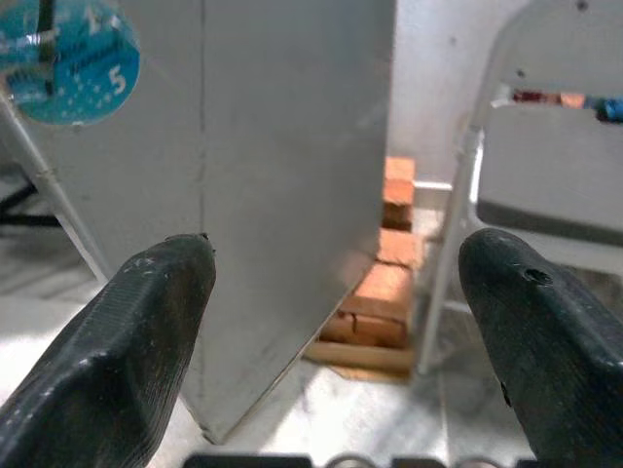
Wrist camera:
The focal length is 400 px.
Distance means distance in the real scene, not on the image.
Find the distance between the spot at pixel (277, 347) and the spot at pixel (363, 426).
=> About 26.4 cm
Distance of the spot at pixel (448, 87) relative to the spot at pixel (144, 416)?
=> About 100.1 cm
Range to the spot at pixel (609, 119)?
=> About 69.1 cm
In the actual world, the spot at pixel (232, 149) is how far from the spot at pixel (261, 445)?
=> About 58.8 cm
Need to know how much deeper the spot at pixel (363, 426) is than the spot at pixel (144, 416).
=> About 66.8 cm
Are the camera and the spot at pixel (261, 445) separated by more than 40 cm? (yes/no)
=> Yes
